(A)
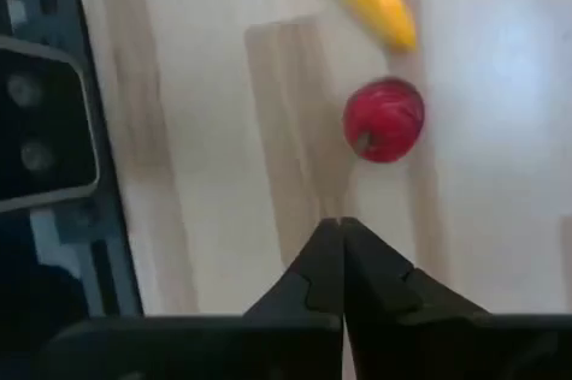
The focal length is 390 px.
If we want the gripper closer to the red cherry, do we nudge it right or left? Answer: right
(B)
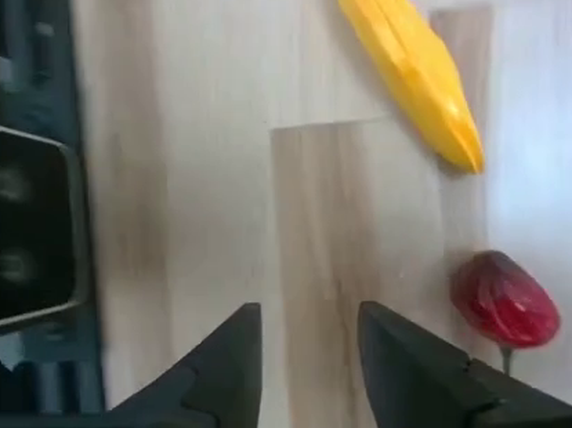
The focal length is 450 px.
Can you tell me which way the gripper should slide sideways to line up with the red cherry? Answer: right
